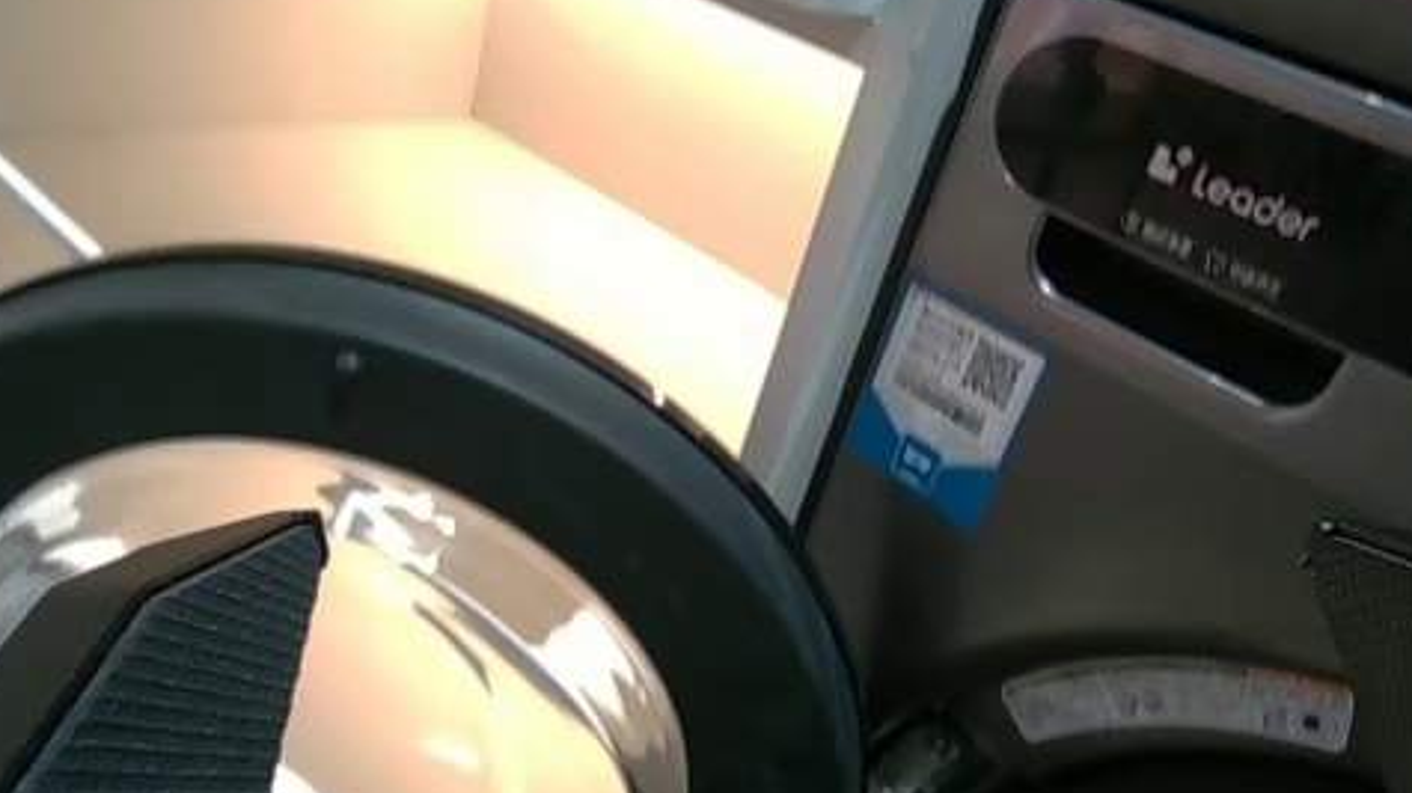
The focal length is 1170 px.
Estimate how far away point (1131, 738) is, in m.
0.42
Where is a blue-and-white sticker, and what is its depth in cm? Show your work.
Location: (946, 399)
Opposite edges: (876, 377), (1013, 435)
Span in the image = √((1013 − 876)² + (435 − 377)²) = 149 px
True span ≈ 5.5 cm
Distance = focal length × true span / span in the image = 1170 × 5.5 / 149 = 43.2 cm
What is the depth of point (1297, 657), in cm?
37.0
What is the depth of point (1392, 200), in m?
0.32
